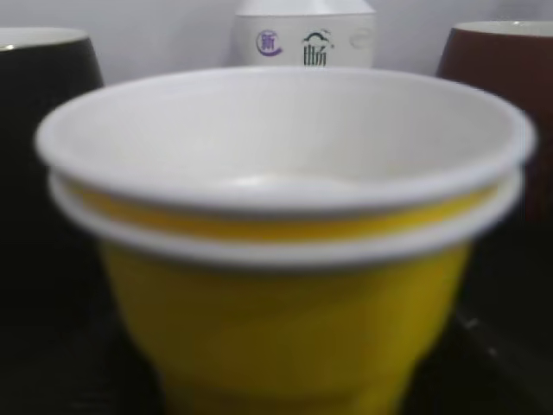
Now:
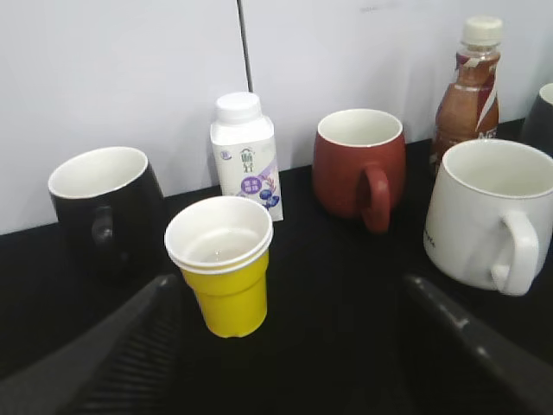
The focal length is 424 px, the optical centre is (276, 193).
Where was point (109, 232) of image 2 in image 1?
out of view
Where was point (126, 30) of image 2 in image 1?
out of view
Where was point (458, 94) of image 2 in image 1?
out of view
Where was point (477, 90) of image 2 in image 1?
out of view
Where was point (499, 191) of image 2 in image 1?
out of view
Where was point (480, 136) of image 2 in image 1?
out of view
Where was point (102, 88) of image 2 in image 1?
out of view
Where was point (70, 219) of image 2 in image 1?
out of view
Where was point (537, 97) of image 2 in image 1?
out of view
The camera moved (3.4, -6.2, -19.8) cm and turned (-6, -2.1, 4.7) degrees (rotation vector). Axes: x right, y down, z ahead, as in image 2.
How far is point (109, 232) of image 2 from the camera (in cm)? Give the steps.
Same point in image 1: out of view, so can't triangulate
Estimated depth ~ 30.8 cm
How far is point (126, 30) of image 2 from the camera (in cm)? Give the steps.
Same point in image 1: out of view, so can't triangulate
Estimated depth ~ 36.2 cm
